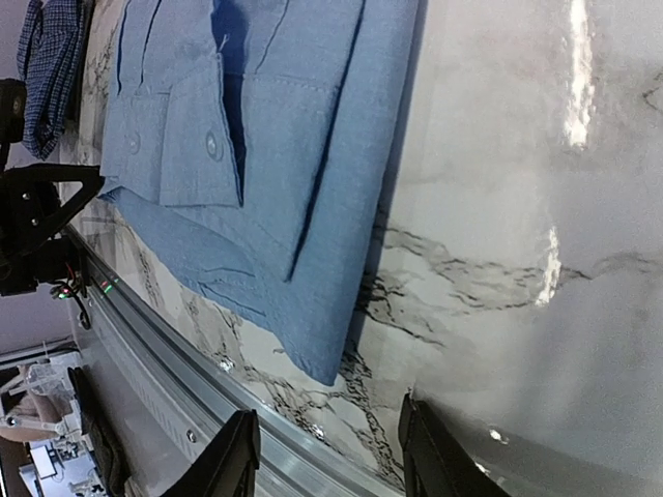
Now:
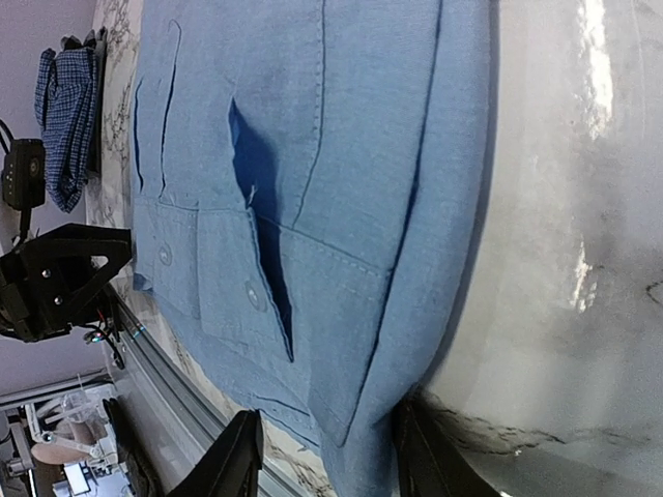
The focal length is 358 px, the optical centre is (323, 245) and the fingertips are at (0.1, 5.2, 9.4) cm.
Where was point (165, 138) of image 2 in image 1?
[149, 37]
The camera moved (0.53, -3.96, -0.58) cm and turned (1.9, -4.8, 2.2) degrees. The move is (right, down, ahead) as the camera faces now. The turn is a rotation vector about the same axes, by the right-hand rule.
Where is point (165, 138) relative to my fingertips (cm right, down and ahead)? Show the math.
Same point in image 1: (149, 37)
Lens distortion: too large to triangulate
Depth by eye ≈ 18.4 cm
Right of the camera ≈ -9.0 cm
Down from the camera ≈ -6.1 cm
Offset = (right, down, depth) - fingertips = (-9.0, -6.1, 18.4) - (0.1, 5.2, 9.4) = (-9.1, -11.3, 9.0) cm
Between the fingers? no
